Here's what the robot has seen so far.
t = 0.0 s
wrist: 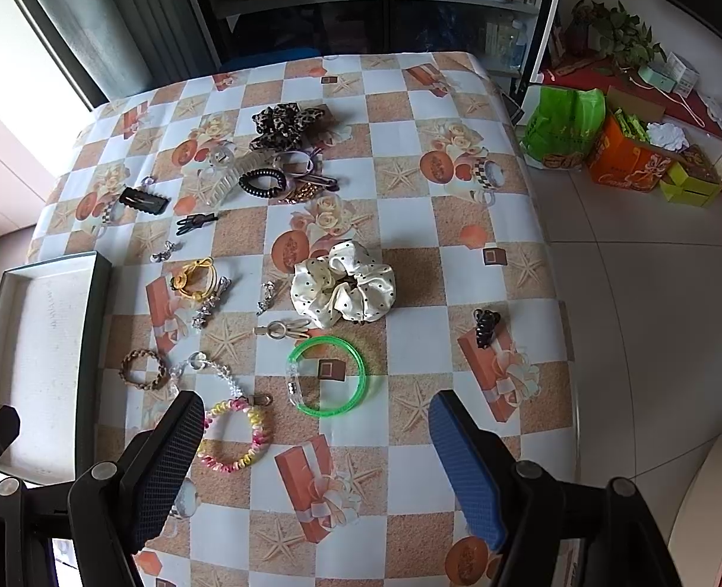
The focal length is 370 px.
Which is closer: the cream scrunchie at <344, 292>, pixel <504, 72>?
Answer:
the cream scrunchie at <344, 292>
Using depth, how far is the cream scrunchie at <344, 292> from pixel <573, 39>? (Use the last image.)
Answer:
~135.0cm
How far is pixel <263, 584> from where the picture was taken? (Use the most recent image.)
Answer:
~25.5cm
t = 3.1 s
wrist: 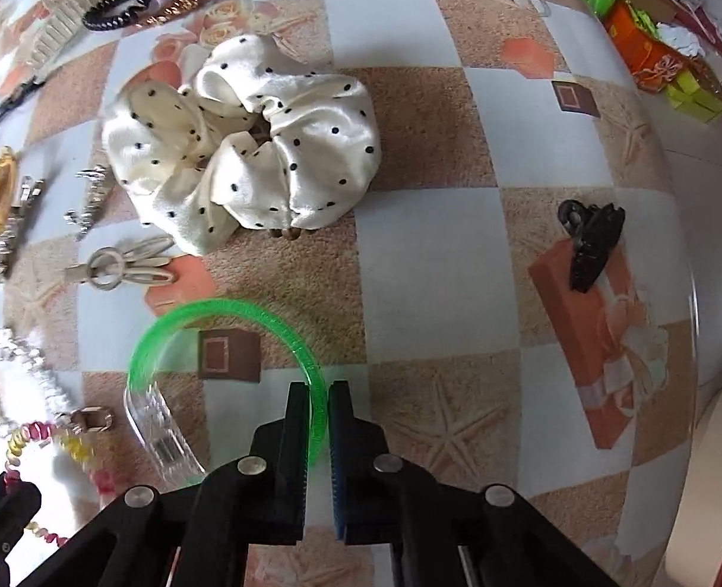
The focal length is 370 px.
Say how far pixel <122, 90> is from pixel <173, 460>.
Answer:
~18.8cm
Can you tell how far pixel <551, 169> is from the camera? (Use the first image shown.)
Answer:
~112.0cm
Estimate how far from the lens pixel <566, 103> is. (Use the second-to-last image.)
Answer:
~88.5cm
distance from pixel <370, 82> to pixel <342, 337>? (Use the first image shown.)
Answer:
~39.4cm
